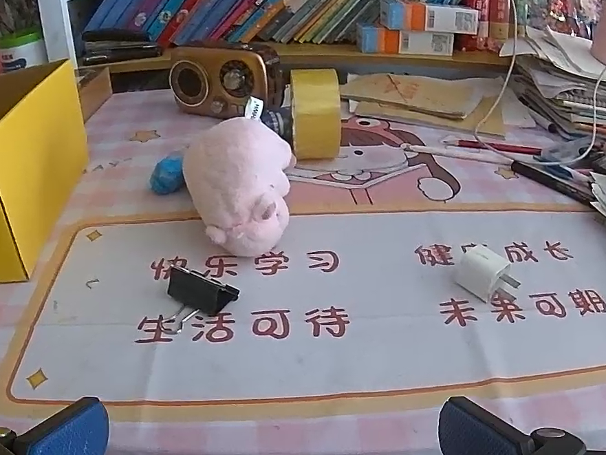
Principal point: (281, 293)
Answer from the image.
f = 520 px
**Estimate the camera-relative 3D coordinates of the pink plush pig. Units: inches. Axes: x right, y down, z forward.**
[-0.8, -2.4, 13.7]

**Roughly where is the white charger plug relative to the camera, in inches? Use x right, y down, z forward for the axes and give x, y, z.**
[5.6, -0.1, 13.0]

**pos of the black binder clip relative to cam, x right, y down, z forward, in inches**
[-1.7, 0.3, 13.2]

